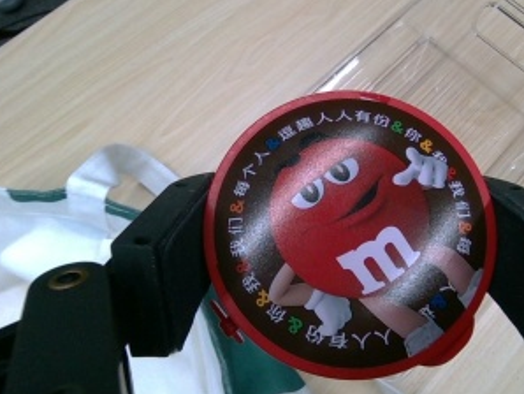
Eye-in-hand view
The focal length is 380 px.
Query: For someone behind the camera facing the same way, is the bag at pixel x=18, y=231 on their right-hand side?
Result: No
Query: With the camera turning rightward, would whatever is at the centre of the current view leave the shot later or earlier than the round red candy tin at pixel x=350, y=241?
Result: Earlier
